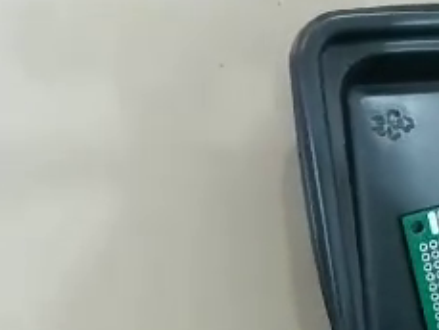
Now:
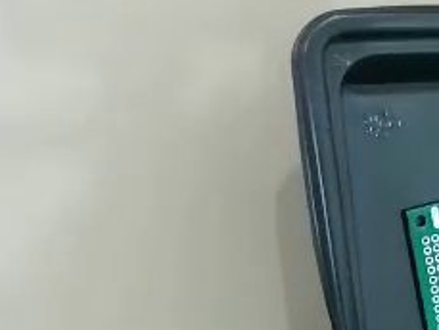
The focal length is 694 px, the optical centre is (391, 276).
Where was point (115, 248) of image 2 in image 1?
out of view
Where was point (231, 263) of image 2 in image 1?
out of view
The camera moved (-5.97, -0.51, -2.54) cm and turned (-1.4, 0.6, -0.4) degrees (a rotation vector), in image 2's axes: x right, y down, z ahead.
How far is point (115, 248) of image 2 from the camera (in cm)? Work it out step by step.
Same point in image 1: out of view, so can't triangulate
Depth by eye ~ 15.7 cm
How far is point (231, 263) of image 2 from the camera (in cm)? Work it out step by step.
Same point in image 1: out of view, so can't triangulate
Depth by eye ~ 16.5 cm
